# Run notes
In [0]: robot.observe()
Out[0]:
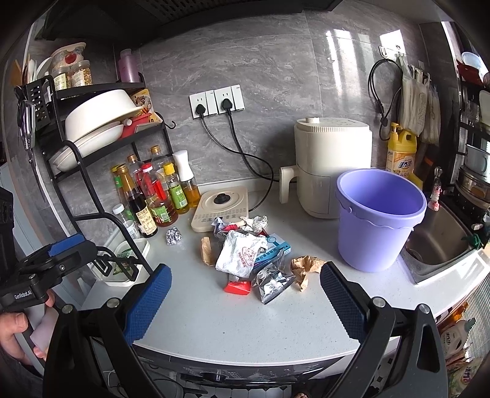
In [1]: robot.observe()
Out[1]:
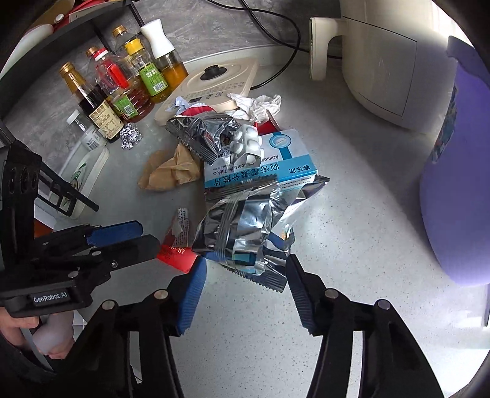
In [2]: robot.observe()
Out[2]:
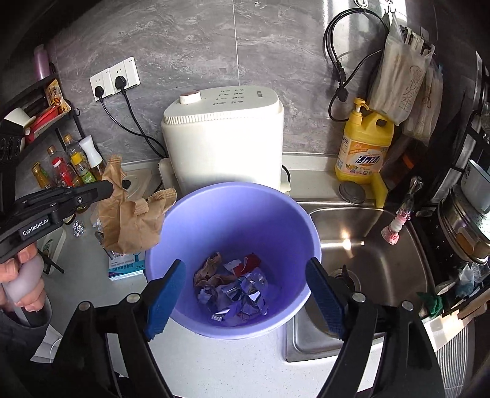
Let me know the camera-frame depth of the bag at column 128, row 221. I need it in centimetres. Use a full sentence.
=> Measured from the camera, the bag at column 128, row 221 is 11.7 centimetres away.
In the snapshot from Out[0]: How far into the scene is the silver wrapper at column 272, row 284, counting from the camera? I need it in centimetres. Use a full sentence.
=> The camera sees the silver wrapper at column 272, row 284 at a depth of 31.3 centimetres.
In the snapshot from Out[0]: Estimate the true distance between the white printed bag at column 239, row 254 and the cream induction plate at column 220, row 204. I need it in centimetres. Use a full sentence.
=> The distance separating the white printed bag at column 239, row 254 and the cream induction plate at column 220, row 204 is roughly 25.0 centimetres.
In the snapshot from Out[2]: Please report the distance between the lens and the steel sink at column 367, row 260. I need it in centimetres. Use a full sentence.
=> As far as I can tell, the steel sink at column 367, row 260 is 47.4 centimetres from the camera.
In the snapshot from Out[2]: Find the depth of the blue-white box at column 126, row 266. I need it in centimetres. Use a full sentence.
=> The image puts the blue-white box at column 126, row 266 at a depth of 32.3 centimetres.
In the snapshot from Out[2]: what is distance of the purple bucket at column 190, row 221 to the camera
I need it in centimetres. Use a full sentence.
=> Relative to the camera, the purple bucket at column 190, row 221 sits at a depth of 25.5 centimetres.
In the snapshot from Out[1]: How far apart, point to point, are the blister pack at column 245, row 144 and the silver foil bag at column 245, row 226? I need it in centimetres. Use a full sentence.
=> The blister pack at column 245, row 144 and the silver foil bag at column 245, row 226 are 8.1 centimetres apart.
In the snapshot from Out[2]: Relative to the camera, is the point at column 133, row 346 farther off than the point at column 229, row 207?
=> No.
